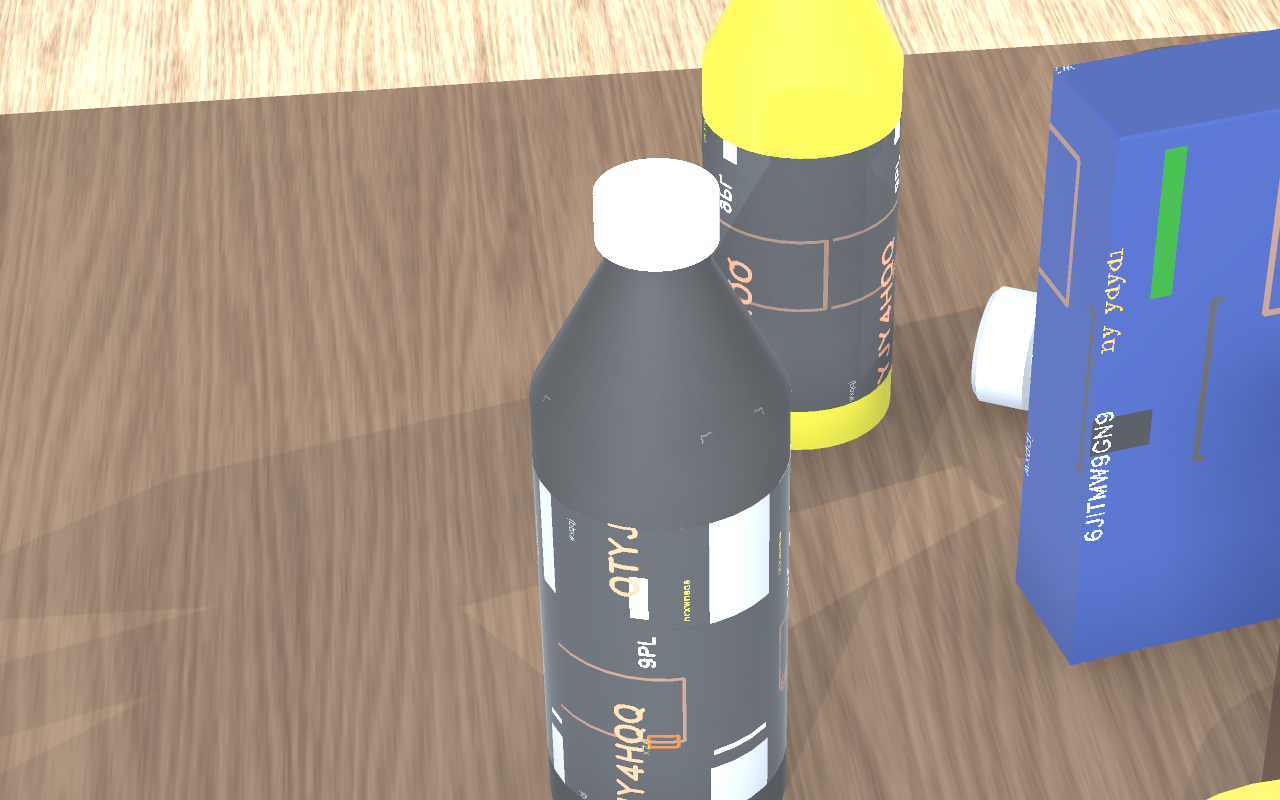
Tell me the distance from the viewpoint to the bottle located at <662, 512>. Answer in centimeters.
67.5 centimetres

What depth would a depth sensor at the camera report for the spot at <543, 223>? Answer in centimeters.
100.5 centimetres

Straight-line distance, the spot at <851, 343> to the bottle located at <662, 512>? Answer in centimeters.
21.1 centimetres

Tell me the distance from the viewpoint to the spot at <655, 648>. Answer in centimeters.
70.0 centimetres

What depth does the camera see the spot at <1068, 550> at? Answer in centimeters.
78.6 centimetres

Give me the depth of the spot at <1210, 428>. Answer in centimeters.
76.5 centimetres

So how far away from us is the spot at <851, 343> in this picture? Answer in centimeters.
87.2 centimetres

What depth would a depth sensor at the camera report for the spot at <1238, 566>? Answer in centimeters.
79.9 centimetres

